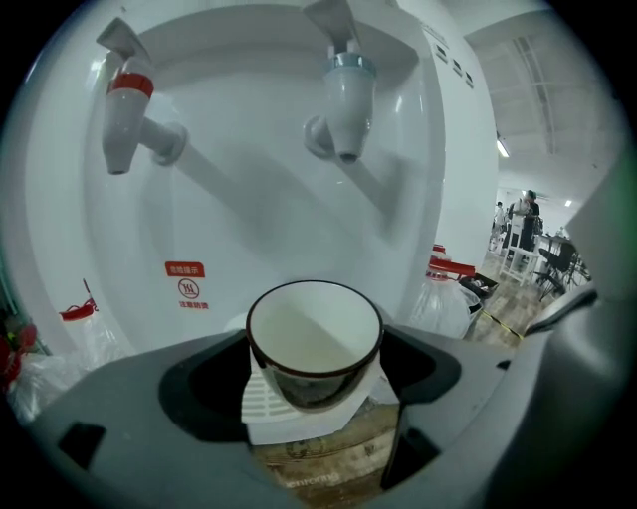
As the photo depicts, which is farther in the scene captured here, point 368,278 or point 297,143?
point 368,278

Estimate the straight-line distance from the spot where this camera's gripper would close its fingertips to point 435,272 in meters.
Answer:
0.279

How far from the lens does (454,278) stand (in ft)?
0.904

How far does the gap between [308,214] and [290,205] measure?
0.038 ft

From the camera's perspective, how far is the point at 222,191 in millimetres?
73

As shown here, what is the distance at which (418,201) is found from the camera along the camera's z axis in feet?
0.329

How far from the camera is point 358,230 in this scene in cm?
9.7

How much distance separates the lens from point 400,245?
108 millimetres

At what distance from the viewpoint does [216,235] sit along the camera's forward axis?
3.12 inches

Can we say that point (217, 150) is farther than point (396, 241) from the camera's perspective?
No

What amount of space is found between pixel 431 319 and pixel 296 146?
1.344ft

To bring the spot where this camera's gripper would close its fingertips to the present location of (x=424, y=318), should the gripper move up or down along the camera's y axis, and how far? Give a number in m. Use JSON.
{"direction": "down", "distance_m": 0.098}

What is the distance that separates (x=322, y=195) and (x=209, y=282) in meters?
0.093

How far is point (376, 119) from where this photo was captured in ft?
0.249

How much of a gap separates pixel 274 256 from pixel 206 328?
0.085 m

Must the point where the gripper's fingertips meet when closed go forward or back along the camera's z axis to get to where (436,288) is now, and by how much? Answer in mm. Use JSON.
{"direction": "forward", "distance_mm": 172}

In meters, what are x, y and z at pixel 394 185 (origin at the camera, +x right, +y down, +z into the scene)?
(0.053, -0.048, 0.093)

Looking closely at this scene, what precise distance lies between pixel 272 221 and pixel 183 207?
0.056 meters

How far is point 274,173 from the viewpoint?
7.6cm

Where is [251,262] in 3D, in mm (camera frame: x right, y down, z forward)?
(-42, 5, 88)

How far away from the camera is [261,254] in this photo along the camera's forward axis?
3.47 inches

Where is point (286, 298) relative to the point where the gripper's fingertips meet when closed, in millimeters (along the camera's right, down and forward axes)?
(-30, -23, -10)

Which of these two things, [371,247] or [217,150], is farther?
[371,247]

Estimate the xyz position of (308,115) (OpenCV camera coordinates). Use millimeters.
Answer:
(-6, -81, 69)

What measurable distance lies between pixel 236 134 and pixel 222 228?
0.179ft
